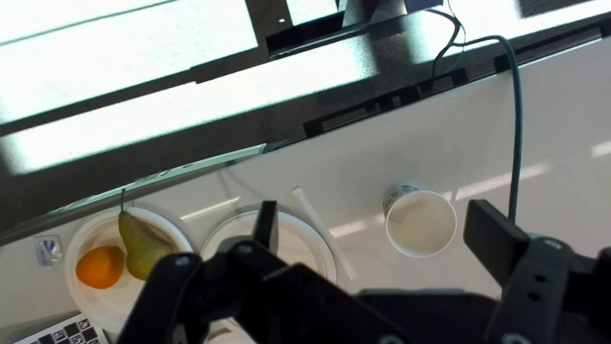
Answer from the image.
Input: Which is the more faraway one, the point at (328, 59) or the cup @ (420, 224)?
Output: The point at (328, 59)
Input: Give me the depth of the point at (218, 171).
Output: ~0.560 meters
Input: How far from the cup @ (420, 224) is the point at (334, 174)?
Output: ~0.147 meters
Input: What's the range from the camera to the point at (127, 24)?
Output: ~1.419 meters
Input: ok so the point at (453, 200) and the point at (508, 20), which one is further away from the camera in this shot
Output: The point at (508, 20)
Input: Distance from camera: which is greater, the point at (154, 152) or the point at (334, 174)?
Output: The point at (154, 152)
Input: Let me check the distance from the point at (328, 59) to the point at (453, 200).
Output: ~0.994 meters
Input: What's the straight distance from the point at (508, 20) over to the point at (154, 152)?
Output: ~1.485 meters
